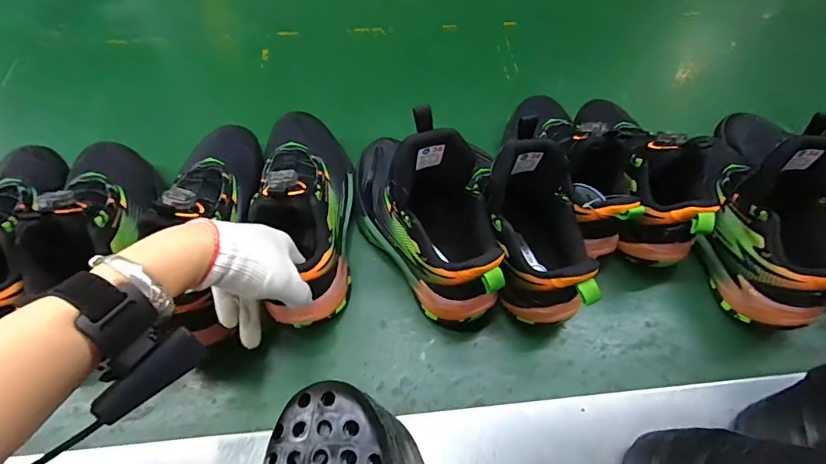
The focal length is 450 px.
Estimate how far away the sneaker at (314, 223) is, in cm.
47.5
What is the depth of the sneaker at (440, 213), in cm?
46.0
